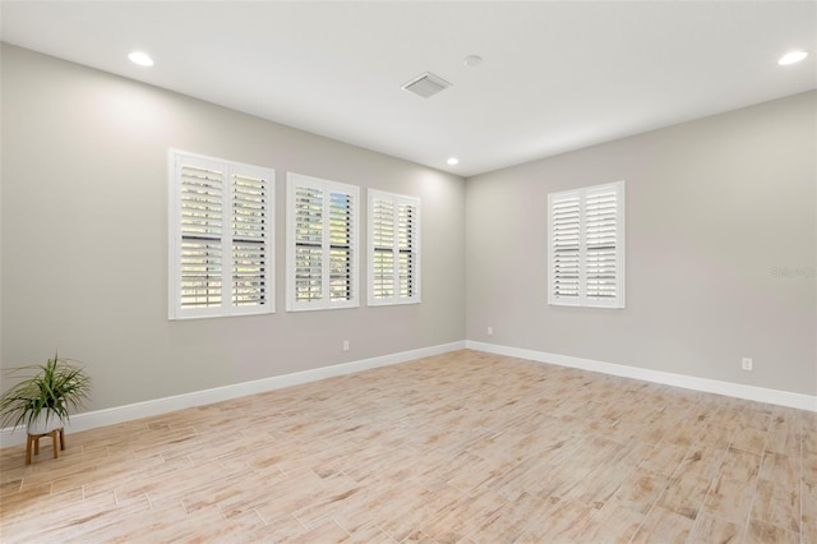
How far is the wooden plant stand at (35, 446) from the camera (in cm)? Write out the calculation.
Endpoints: (25, 446), (65, 446)
Physical size ≈ 28.2 cm
Apparent size = 65 − 25 = 40 px
Focal length ≈ 370 px
Depth = focal length × physical size ÷ apparent size = 370 × 28.2 ÷ 40 = 260.9 cm
